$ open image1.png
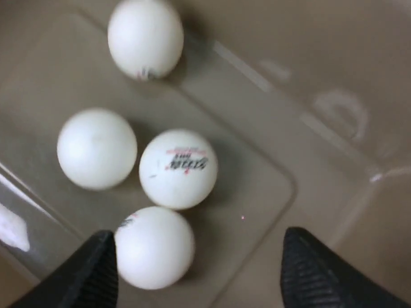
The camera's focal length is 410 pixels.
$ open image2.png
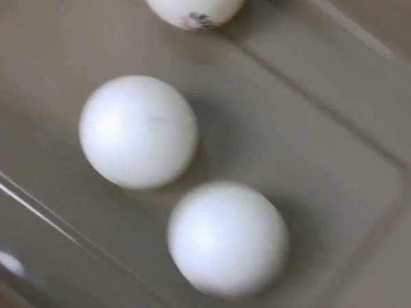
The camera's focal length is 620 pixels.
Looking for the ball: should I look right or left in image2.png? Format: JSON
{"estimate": "left"}
